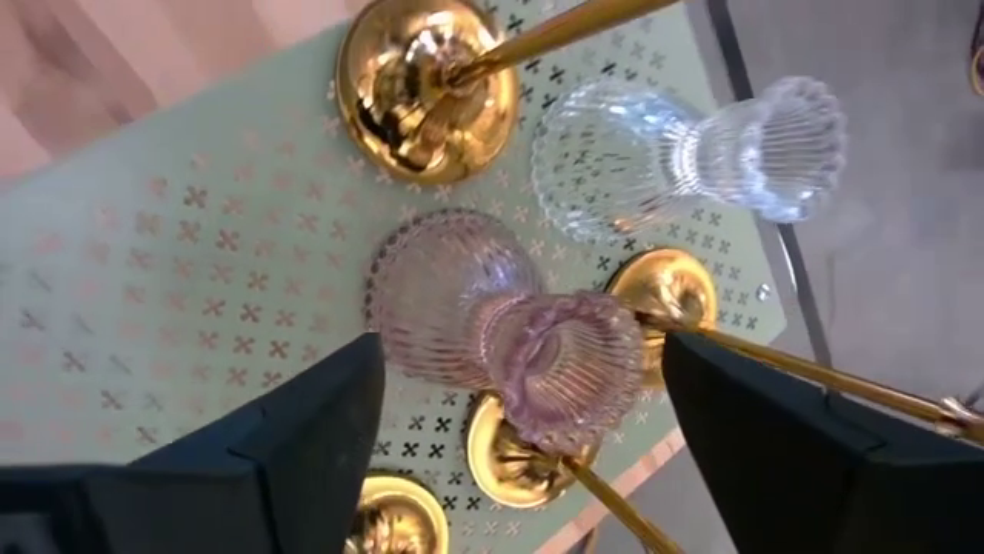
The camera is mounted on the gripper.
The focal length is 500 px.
In the tool frame, the up-or-down offset from the tool line to the gold candle stick holder @ (425,74) is 0.06 m up.
The side offset from the fingertips to the gold candle stick holder @ (425,74) works out to 0.03 m left.
The forward offset of the gold candle stick holder @ (425,74) from the gripper's fingertips along the gripper's axis is 0.07 m.
